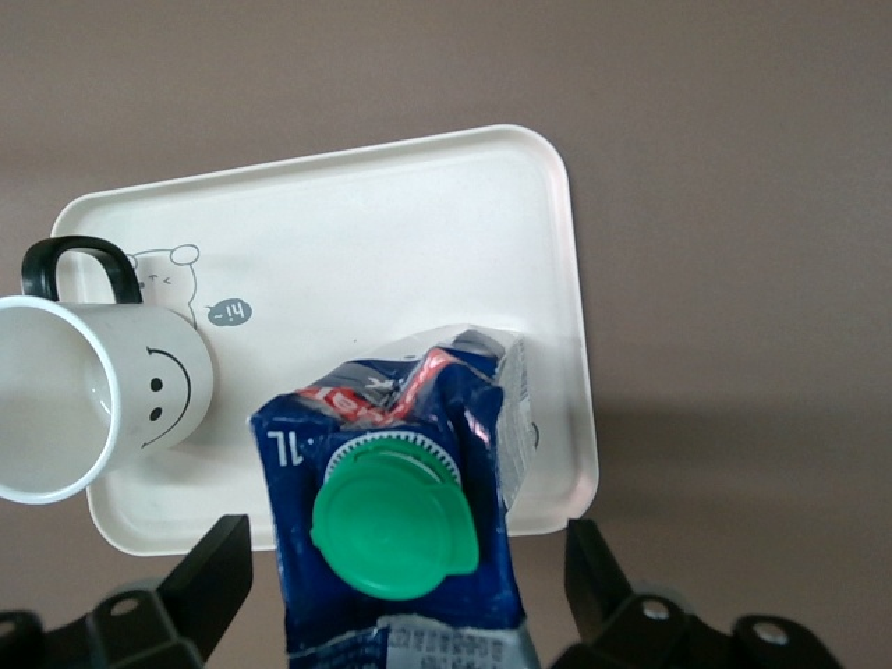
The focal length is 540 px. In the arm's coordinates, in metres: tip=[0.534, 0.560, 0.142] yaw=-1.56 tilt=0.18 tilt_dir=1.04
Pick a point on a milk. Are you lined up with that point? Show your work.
Milk: at (397, 517)
Where the gripper would land: (413, 532)
Offset right in the picture ~ 0.009 m, ignoring height (the point only appears left of the landing spot because of the viewpoint)
Offset up in the picture ~ 0.025 m
Picture right, in the arm's axes = (cos(yaw), sin(yaw)) = (cos(-1.56), sin(-1.56)) = (0.011, -1.000)
Picture up, in the arm's axes = (-sin(yaw), cos(yaw)) = (1.000, 0.011)
Move = offset right * picture right + offset up * picture up = 0.009 * (0.011, -1.000) + 0.025 * (1.000, 0.011) = (0.025, -0.009) m
Goal = tip + move = (0.534, 0.560) + (0.025, -0.009) = (0.559, 0.551) m
Distance to move = sqrt(0.025**2 + (-0.009)**2) = 0.027 m
Lined up (within 0.02 m)? 0.027 >= 0.02, so no
